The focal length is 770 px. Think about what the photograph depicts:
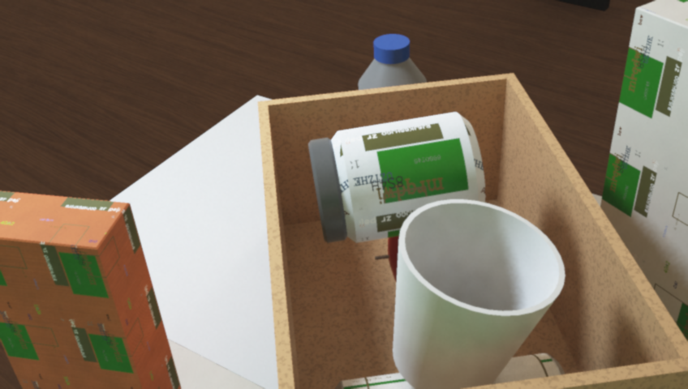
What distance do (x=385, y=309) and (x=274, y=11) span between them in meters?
2.394

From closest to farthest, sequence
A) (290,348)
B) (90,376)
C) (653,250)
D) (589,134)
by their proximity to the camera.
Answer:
1. (290,348)
2. (90,376)
3. (653,250)
4. (589,134)

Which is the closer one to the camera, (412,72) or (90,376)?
(90,376)

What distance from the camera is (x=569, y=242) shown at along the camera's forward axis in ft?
1.654

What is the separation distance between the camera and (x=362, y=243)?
2.068 ft

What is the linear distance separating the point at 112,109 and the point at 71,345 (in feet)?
6.452

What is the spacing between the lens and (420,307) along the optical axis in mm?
387

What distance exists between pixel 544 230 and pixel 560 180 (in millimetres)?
56

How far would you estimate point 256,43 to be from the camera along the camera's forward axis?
2.621 m

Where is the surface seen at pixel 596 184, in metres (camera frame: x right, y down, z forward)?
(0.615, -0.025, 1.886)

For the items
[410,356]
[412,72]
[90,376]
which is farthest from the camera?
[412,72]

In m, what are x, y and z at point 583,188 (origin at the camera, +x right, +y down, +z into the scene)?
(0.149, -0.004, 0.481)

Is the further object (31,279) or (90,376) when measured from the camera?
(90,376)

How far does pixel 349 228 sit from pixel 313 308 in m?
0.119

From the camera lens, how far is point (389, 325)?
55.6 cm

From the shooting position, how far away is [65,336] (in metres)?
0.450

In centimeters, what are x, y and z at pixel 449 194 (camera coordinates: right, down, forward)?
(6.4, 0.0, 46.7)

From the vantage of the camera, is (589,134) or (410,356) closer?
(410,356)

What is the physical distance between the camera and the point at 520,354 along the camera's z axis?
52.8cm

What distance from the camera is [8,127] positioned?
226.1 centimetres

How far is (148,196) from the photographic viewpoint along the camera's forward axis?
704mm

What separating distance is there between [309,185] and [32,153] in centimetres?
172.3

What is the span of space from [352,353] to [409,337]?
5.28 inches
